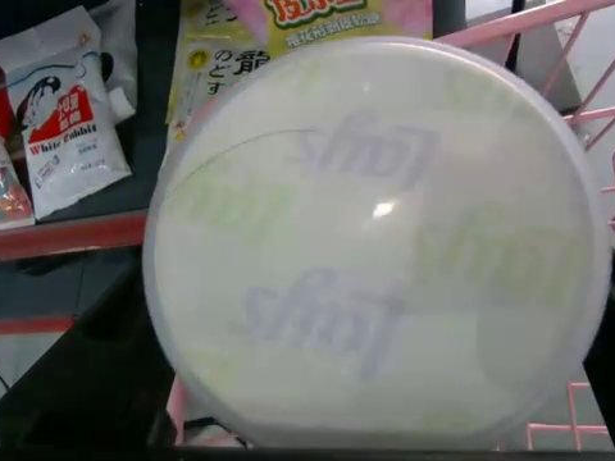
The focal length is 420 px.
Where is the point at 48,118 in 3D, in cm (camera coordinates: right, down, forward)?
(-30.4, -13.2, 52.1)

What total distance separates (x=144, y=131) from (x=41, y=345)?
88.4 cm

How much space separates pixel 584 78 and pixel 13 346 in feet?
5.039

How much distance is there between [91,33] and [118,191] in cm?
19.4

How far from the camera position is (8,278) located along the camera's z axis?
110.7 centimetres

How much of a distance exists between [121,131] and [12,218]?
0.174m

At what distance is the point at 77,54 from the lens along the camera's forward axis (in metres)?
0.522

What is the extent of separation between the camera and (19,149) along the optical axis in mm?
561

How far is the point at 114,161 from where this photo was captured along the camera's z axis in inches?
19.68

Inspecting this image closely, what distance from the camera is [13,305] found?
1.082 m

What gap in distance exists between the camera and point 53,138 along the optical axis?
0.520 m

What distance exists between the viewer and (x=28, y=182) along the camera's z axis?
0.557 m

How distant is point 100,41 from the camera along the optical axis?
0.539 metres

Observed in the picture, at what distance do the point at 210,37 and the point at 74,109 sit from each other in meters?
0.176

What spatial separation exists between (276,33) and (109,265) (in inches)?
32.08

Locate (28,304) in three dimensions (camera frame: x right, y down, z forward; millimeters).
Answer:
(-666, 178, 1064)

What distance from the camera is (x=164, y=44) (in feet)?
1.815

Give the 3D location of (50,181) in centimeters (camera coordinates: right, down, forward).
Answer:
(-30.2, -5.8, 52.2)
